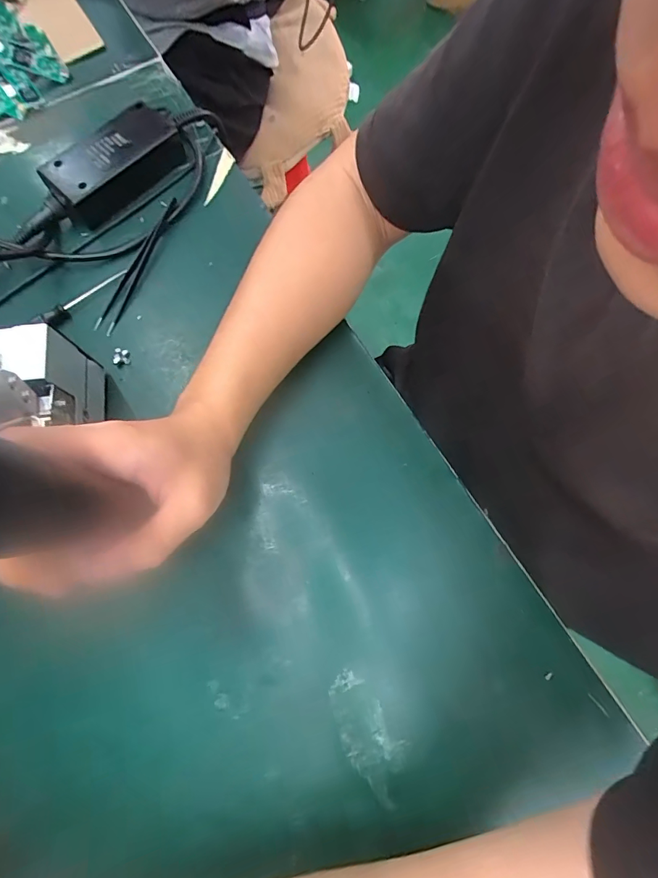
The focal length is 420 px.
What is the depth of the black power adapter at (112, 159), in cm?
36.8
